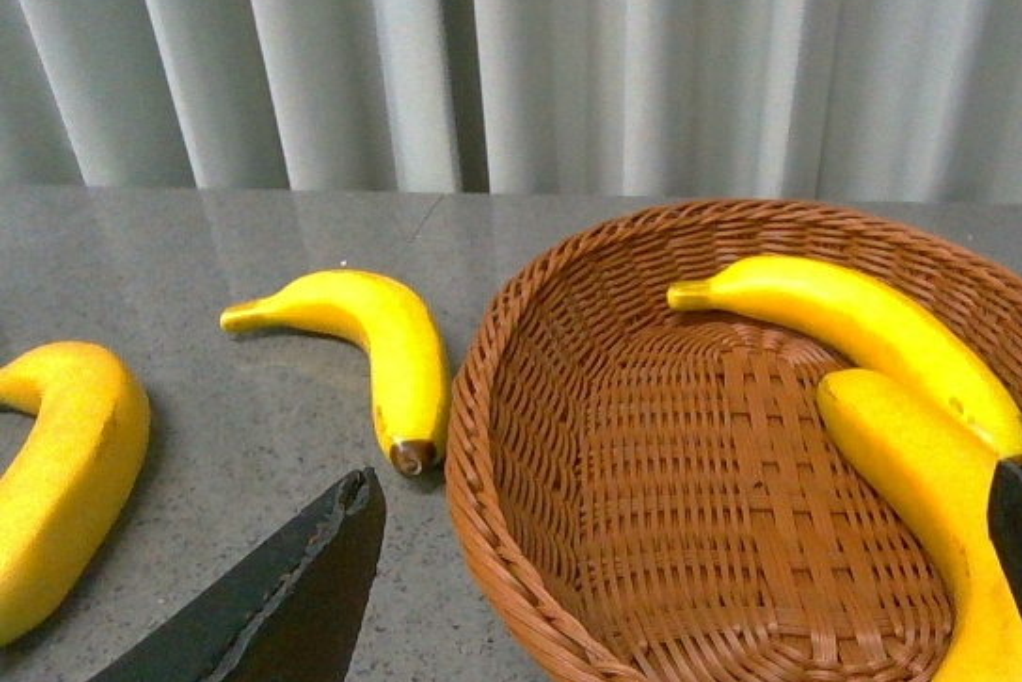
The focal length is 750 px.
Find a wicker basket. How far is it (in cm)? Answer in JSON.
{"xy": [667, 532], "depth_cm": 28.9}
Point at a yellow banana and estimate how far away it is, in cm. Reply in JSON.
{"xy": [838, 306], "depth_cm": 38.0}
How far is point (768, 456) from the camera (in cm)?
32.7
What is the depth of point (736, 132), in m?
0.646
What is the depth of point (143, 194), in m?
0.640
